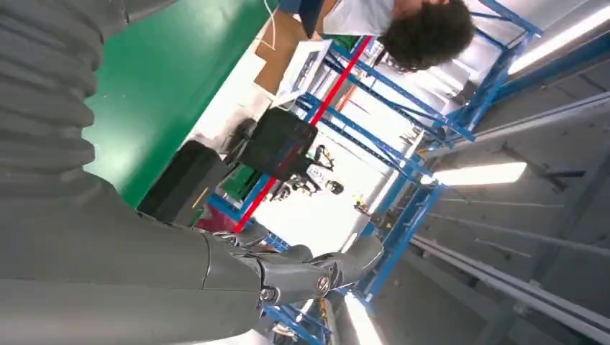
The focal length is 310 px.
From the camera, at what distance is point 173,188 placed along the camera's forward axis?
0.821 m

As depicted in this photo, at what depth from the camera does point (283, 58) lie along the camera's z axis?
87.2 cm

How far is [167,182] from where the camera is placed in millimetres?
821

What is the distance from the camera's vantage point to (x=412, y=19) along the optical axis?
0.812m

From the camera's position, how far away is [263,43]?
33.76 inches

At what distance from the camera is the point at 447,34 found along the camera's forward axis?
0.799 meters

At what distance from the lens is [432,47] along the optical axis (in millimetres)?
821

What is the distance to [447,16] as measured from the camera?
2.580 feet
